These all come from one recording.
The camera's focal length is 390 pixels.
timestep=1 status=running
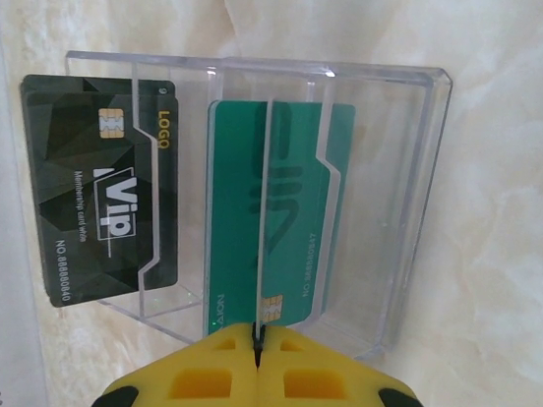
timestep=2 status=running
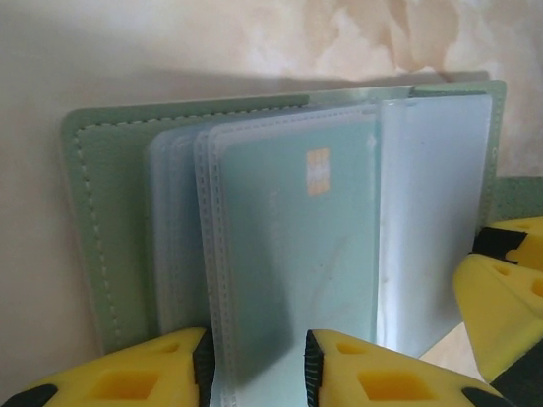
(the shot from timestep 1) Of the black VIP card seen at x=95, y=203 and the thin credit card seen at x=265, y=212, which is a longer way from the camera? the black VIP card
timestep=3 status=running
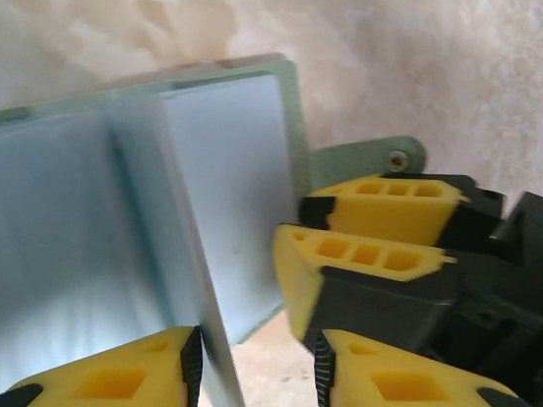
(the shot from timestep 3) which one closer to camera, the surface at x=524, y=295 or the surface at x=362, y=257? Going with the surface at x=524, y=295.
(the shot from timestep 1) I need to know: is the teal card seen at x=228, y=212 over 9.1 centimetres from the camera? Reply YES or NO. YES
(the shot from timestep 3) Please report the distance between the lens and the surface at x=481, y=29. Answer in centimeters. 31.2 centimetres.
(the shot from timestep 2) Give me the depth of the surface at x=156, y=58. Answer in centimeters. Depth: 8.0 centimetres.
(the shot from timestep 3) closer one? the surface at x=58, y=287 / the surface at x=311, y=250 The surface at x=58, y=287 is closer.
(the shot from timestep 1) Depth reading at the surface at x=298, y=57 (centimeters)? Somewhere near 15.2 centimetres.
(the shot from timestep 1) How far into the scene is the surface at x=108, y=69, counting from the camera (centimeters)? It's 22.8 centimetres away.
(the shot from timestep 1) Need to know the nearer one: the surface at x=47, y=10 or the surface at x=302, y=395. The surface at x=302, y=395 is the nearer one.
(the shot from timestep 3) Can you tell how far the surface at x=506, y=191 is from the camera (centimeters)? Around 40.0 centimetres.
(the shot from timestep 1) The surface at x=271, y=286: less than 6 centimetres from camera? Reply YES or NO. NO
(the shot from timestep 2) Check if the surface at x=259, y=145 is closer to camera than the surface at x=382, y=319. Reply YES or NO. YES
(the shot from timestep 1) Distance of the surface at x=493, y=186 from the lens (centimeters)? I'd estimate 12.1 centimetres.
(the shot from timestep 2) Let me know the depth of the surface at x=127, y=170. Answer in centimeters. Close to 7.8 centimetres.
